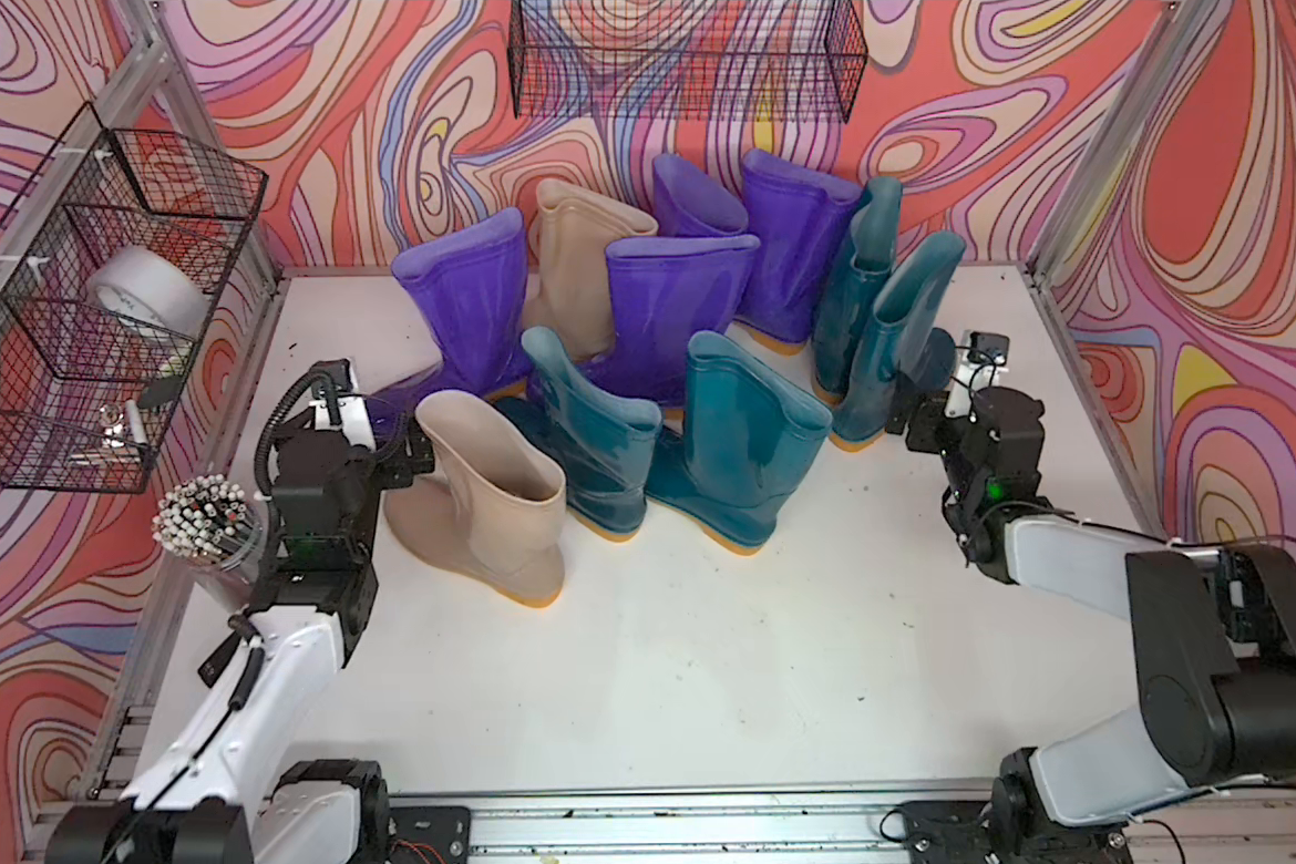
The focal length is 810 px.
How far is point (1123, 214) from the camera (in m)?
1.084
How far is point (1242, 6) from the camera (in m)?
0.874
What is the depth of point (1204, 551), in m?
0.514
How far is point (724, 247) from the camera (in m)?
0.891
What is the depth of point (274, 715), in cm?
50.5
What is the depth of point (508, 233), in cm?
90.5
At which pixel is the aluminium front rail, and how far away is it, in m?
(744, 855), 0.764 m
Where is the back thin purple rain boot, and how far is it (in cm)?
(688, 199), 98.2 cm
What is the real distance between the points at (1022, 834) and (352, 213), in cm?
107.4
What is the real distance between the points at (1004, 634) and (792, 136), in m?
0.667
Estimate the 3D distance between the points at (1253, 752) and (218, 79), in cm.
116.2
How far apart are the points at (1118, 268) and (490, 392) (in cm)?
85.3
